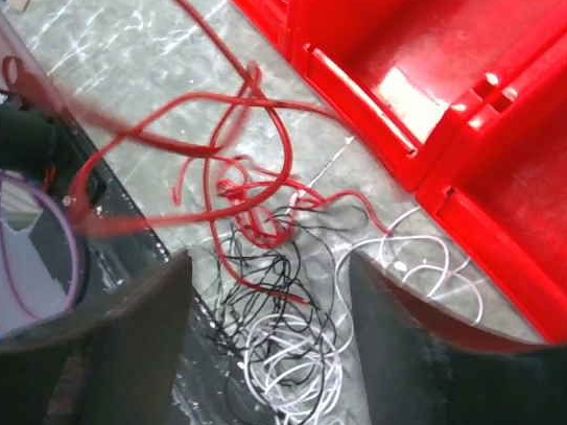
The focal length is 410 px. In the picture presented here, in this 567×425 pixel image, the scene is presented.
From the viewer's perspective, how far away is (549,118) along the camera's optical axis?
22.5cm

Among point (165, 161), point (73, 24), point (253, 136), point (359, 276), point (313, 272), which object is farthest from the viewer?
point (73, 24)

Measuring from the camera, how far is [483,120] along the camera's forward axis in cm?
17.4

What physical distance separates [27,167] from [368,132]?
349 millimetres

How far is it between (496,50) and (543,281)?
0.463 ft

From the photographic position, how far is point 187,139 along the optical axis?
0.353 metres

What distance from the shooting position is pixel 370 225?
0.274 meters

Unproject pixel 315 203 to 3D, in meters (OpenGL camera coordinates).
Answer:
(0.023, 0.007, -0.292)

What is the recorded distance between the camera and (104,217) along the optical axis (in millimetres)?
390

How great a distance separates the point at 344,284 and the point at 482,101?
0.488 ft

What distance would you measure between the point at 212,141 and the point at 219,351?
16.8 cm

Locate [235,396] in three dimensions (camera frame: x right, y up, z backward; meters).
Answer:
(-0.036, -0.139, -0.309)

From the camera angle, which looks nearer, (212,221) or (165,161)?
(212,221)

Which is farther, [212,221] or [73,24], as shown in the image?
[73,24]

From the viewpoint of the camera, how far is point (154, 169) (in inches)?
14.48

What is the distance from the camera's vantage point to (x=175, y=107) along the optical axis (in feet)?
1.189

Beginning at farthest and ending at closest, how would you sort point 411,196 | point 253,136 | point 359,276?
1. point 253,136
2. point 411,196
3. point 359,276

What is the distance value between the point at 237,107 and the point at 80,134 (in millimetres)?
192

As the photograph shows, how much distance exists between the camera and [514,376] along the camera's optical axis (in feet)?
0.142

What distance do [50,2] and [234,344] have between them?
439mm

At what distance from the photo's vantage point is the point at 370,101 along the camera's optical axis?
23.3 cm

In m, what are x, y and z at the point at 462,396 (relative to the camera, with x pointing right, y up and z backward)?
(0.022, -0.023, -0.051)

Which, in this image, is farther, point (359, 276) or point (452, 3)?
point (452, 3)
